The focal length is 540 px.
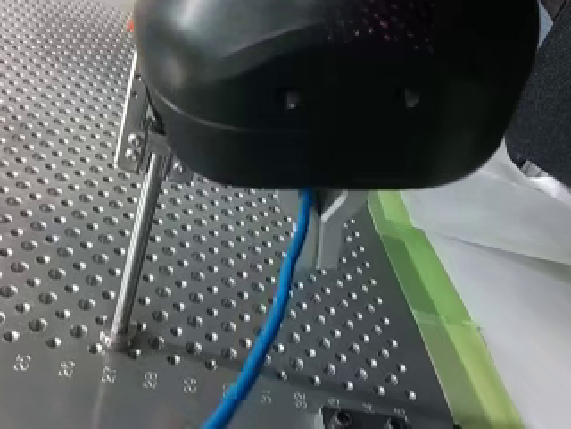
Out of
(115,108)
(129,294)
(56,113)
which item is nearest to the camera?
(129,294)

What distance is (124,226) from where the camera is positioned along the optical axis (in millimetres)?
360

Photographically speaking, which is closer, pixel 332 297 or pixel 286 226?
pixel 332 297

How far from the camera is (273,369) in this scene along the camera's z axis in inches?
11.78

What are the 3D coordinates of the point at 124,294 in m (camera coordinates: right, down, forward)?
(-0.079, 0.039, 0.263)

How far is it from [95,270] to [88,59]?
1.073 ft

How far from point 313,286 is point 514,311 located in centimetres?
17.6

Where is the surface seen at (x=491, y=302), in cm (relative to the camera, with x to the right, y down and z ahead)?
(16.3, 7.0, 43.0)

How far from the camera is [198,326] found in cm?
31.3

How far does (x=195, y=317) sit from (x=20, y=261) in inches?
4.06

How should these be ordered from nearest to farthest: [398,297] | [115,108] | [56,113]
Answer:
[398,297]
[56,113]
[115,108]

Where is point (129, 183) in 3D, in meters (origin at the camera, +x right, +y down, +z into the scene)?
(-0.117, -0.023, 0.404)

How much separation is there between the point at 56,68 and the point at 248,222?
26.7 cm

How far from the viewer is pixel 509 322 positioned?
41.6 centimetres

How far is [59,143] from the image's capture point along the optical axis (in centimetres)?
41.7

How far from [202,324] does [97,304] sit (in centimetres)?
5.9

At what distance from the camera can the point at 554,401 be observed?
0.356m

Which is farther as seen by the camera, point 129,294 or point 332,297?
point 332,297

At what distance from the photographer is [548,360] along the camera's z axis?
393 mm

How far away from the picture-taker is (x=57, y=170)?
388 millimetres

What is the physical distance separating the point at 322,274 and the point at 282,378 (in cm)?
10.5

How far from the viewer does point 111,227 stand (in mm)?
354
